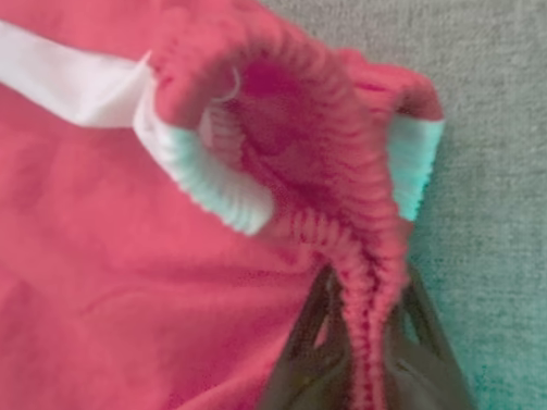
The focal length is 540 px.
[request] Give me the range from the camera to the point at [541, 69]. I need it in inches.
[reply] 3.7 inches.
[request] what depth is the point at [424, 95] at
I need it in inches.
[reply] 3.5 inches.
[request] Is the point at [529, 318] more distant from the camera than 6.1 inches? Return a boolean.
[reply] False
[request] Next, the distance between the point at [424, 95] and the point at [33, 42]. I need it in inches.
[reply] 3.3 inches.
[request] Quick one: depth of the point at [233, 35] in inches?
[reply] 2.7 inches.
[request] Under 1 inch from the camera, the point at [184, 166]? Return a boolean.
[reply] False
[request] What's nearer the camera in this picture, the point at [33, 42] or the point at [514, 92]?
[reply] The point at [514, 92].
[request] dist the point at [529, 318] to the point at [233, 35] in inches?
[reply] 2.6 inches.
